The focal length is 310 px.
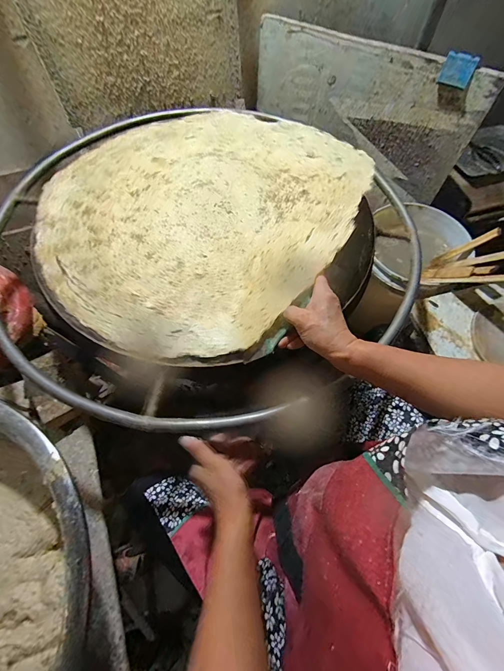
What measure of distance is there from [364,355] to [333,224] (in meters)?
0.214

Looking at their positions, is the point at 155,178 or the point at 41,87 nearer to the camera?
the point at 155,178

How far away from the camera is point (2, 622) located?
0.450 metres

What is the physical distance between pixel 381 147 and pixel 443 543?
99.8 centimetres

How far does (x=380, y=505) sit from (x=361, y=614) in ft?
0.179

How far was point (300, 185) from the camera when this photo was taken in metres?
0.601

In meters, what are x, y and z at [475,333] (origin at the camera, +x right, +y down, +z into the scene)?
(0.491, -0.004, 0.681)

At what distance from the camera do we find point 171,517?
51.3 centimetres

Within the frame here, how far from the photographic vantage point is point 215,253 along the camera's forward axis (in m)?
0.554

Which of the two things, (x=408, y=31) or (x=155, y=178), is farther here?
(x=408, y=31)

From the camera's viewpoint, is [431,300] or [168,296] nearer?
[168,296]

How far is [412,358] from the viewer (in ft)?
1.196

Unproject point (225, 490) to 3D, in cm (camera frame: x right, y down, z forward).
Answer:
(-3.3, 19.2, 38.3)

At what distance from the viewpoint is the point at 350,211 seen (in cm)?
46.5

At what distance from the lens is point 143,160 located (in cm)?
66.8

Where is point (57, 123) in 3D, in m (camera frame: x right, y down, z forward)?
(-0.521, -0.570, 0.830)

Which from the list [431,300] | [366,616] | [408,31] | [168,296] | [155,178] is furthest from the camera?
[408,31]

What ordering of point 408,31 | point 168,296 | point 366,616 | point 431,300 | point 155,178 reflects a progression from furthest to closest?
point 408,31 → point 431,300 → point 155,178 → point 168,296 → point 366,616

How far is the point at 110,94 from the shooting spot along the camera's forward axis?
824mm

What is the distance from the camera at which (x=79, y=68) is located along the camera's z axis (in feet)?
2.494

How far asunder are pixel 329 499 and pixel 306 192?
0.531m

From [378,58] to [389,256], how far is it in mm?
471

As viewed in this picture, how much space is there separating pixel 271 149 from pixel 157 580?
134.9 centimetres
